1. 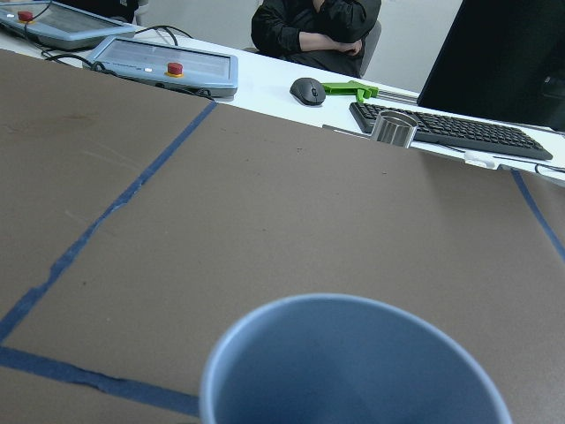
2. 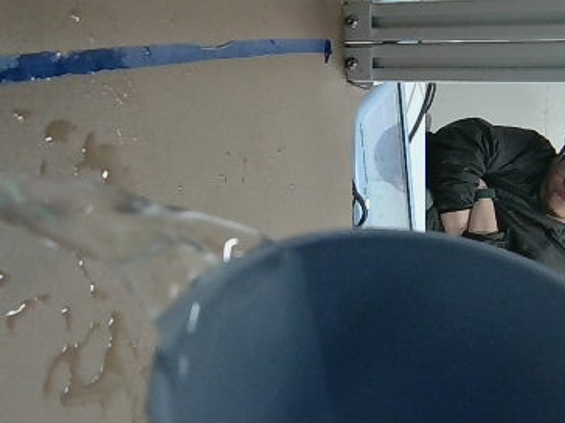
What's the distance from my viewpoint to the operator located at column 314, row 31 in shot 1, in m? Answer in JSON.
{"estimate_m": 1.485}
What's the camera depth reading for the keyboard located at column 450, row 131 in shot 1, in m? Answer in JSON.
{"estimate_m": 0.884}
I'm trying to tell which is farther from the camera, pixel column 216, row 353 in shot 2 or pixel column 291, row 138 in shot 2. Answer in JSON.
{"estimate": "pixel column 291, row 138 in shot 2"}
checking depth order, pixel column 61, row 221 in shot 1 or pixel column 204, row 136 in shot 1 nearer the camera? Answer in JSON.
{"estimate": "pixel column 61, row 221 in shot 1"}
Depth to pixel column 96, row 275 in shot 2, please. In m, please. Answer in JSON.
{"estimate_m": 0.315}
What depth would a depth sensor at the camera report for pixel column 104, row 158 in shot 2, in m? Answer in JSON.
{"estimate_m": 0.311}
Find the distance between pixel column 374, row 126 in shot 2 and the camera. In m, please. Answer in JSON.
{"estimate_m": 0.892}
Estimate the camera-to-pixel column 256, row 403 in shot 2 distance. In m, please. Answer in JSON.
{"estimate_m": 0.148}
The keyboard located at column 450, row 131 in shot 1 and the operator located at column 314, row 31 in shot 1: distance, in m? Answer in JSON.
{"estimate_m": 0.807}
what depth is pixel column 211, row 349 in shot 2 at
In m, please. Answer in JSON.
{"estimate_m": 0.139}
